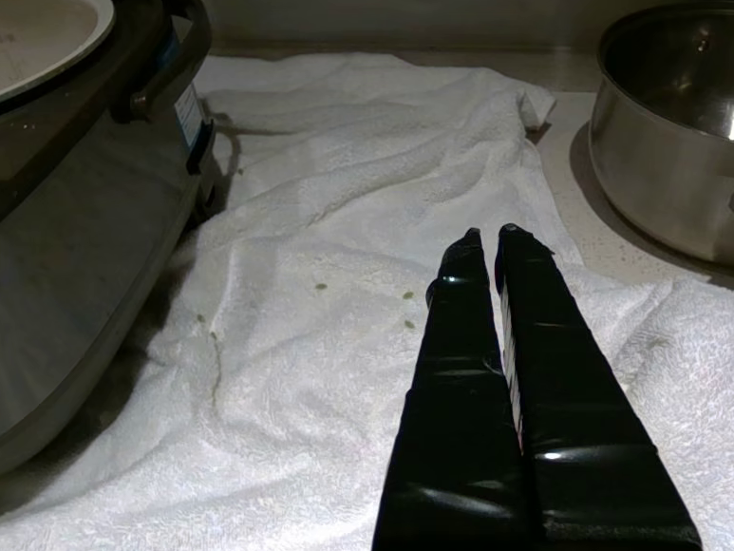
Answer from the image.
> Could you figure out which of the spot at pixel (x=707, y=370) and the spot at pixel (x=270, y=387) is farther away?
spot at pixel (x=270, y=387)
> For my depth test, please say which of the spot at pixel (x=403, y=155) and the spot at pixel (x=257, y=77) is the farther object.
spot at pixel (x=257, y=77)
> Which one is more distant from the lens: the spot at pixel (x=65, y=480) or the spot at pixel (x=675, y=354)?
spot at pixel (x=65, y=480)
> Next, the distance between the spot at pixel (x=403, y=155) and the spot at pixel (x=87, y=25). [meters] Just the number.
0.243
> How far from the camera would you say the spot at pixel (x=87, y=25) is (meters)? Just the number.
0.436
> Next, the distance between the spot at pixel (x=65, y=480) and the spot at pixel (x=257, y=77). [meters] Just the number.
0.438
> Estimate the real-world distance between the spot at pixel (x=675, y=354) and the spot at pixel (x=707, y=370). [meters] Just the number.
0.017
